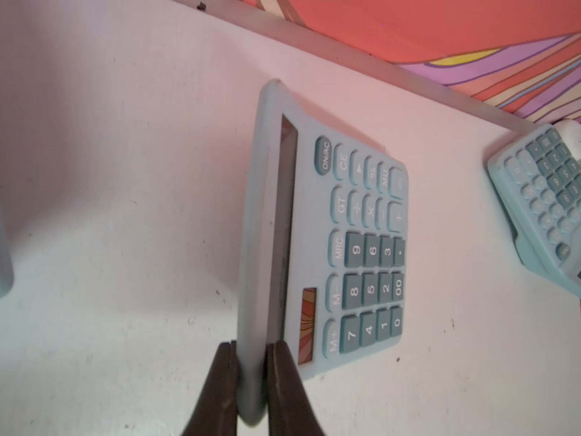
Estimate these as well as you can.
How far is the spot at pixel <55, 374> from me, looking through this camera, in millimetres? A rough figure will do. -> 98 mm
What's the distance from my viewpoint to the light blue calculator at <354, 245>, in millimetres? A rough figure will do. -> 140 mm
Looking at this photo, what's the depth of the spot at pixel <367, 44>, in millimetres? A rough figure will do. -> 225 mm
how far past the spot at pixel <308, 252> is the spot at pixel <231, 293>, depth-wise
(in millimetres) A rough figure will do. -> 25 mm
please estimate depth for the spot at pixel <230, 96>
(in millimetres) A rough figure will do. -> 149 mm
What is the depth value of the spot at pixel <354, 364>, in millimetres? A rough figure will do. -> 172 mm
